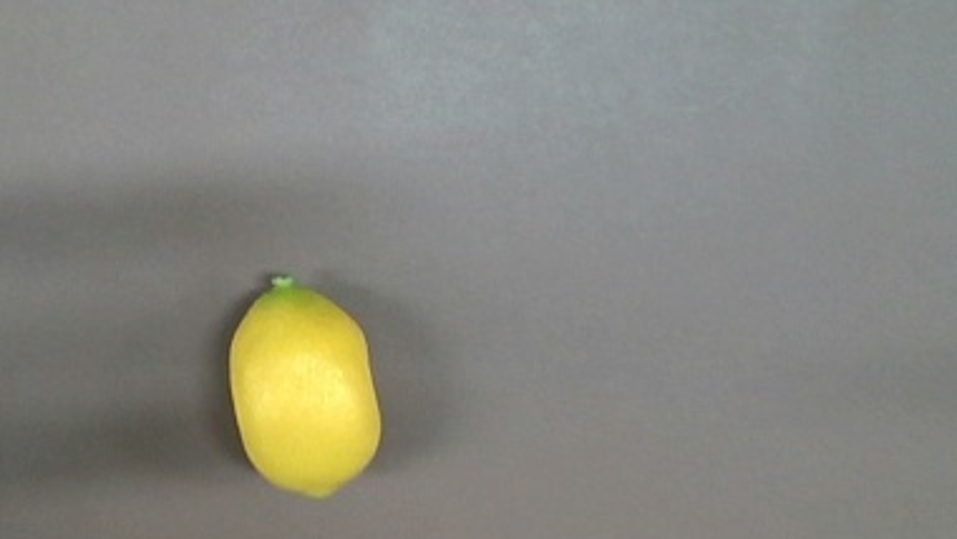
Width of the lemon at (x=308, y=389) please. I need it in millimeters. 59 mm
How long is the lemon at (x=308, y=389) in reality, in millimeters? 94 mm
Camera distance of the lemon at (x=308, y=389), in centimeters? 38.1 cm
